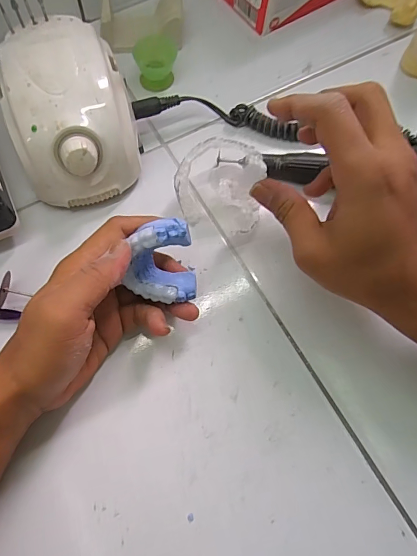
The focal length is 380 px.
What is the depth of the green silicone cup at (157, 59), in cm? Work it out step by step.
Endpoints: (155, 33), (155, 92)
Actual size: about 6.0 cm
Size in the image = 92 - 33 = 59 px
Distance from the camera = focal length * actual size / size in the image = 380 * 6.0 / 59 = 38.6 cm
